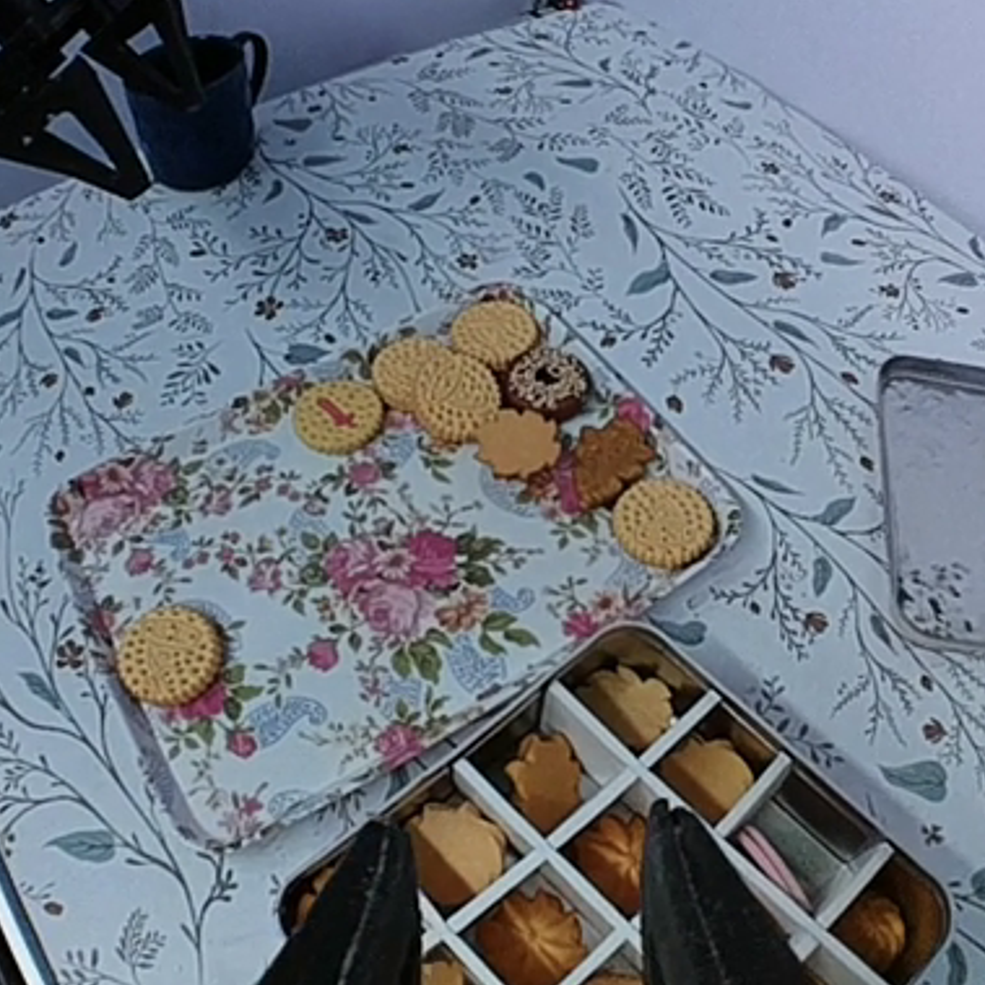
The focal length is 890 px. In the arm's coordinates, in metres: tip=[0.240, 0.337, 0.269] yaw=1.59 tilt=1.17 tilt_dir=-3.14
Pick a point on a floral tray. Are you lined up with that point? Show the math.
Floral tray: pixel (391, 586)
Where the gripper would land, going straight down: (517, 982)
Offset right in the image: about -0.055 m
Offset up in the image: about 0.178 m
Image right, in the arm's axes = (cos(yaw), sin(yaw)) = (cos(1.59), sin(1.59)) = (-0.019, 1.000)
Image up, in the arm's axes = (-sin(yaw), cos(yaw)) = (-1.000, -0.019)
Move = offset right * image right + offset up * image up = -0.055 * (-0.019, 1.000) + 0.178 * (-1.000, -0.019) = (-0.177, -0.058) m
Target = tip + move = (0.240, 0.337) + (-0.177, -0.058) = (0.063, 0.279) m
Length of the move = sqrt((-0.177)^2 + (-0.058)^2) = 0.186 m
Lined up (within 0.02 m)? 0.186 >= 0.02, so no
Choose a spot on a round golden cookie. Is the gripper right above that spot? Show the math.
Round golden cookie: pixel (170, 656)
Where the gripper would land, going straight down: (517, 982)
Offset right in the image: about -0.150 m
Offset up in the image: about 0.134 m
Image right, in the arm's axes = (cos(yaw), sin(yaw)) = (cos(1.59), sin(1.59)) = (-0.019, 1.000)
Image up, in the arm's axes = (-sin(yaw), cos(yaw)) = (-1.000, -0.019)
Move = offset right * image right + offset up * image up = -0.150 * (-0.019, 1.000) + 0.134 * (-1.000, -0.019) = (-0.131, -0.153) m
Target = tip + move = (0.240, 0.337) + (-0.131, -0.153) = (0.109, 0.184) m
Length of the move = sqrt((-0.131)^2 + (-0.153)^2) = 0.201 m
Lined up (within 0.02 m)? 0.201 >= 0.02, so no
